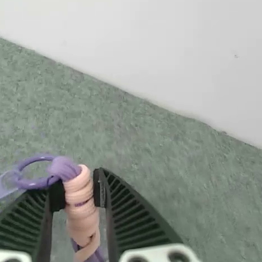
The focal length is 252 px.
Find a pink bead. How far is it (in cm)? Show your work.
Position in the image: (79, 197)
Edges: (66, 214), (98, 211)
Apparent size = √((98 − 66)² + (214 − 211)²) = 32 px
Real size ≈ 1.6 cm
Depth = focal length × real size / apparent size = 252 × 1.6 / 32 = 12.6 cm
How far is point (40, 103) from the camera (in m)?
0.38
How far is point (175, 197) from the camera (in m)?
0.34
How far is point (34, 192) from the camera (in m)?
0.11
